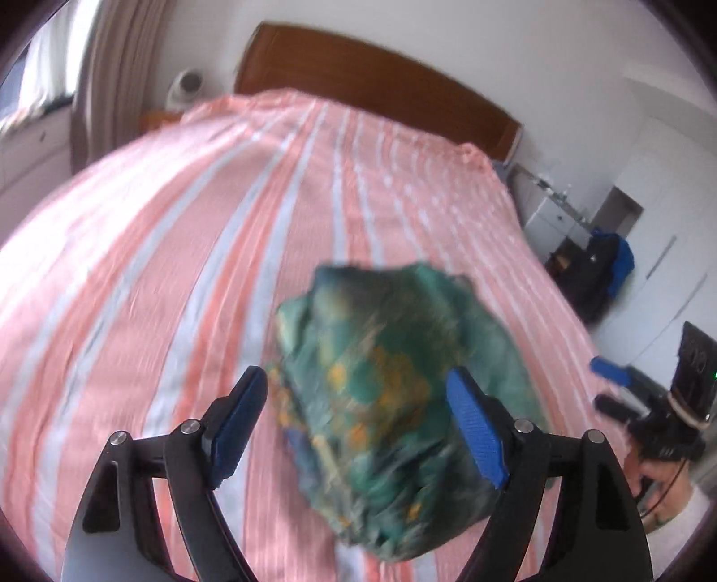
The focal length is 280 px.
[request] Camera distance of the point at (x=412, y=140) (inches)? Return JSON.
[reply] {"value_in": 54.6}
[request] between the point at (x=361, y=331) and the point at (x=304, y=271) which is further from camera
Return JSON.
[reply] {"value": "point at (x=304, y=271)"}
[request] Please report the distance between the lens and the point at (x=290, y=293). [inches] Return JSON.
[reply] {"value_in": 14.9}
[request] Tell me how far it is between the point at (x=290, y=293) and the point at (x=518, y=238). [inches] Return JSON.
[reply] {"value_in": 46.7}
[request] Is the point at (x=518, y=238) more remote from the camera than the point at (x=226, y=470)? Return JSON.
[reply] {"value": true}
